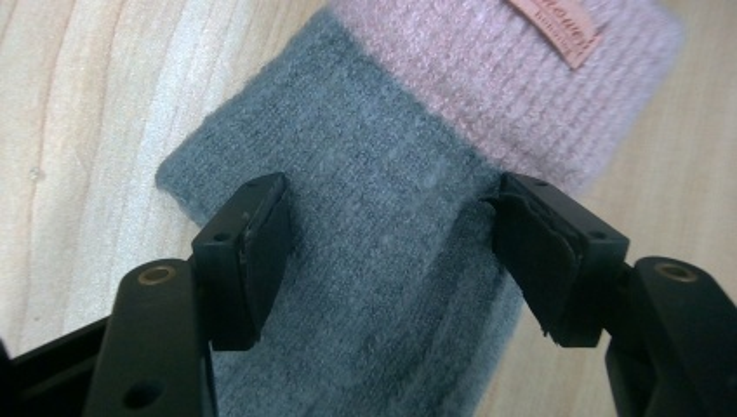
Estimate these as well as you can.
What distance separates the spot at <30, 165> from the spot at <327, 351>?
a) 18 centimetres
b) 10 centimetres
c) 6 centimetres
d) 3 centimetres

b)

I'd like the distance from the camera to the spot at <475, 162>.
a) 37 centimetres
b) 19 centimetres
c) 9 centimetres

c)

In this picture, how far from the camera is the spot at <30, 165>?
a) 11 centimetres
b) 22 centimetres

a)

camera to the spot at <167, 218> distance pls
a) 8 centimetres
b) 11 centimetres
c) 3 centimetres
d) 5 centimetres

b)

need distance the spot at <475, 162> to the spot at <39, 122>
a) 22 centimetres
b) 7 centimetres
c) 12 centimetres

c)

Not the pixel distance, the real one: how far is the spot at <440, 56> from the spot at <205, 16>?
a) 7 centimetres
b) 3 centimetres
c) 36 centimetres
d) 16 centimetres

a)

